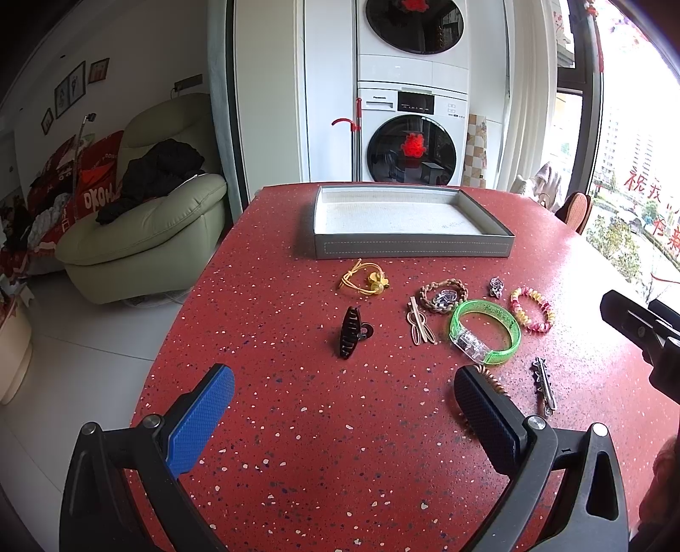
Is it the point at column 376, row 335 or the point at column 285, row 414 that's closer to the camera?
The point at column 285, row 414.
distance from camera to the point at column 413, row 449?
0.15 meters.
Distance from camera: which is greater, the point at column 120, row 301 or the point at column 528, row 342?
The point at column 120, row 301.
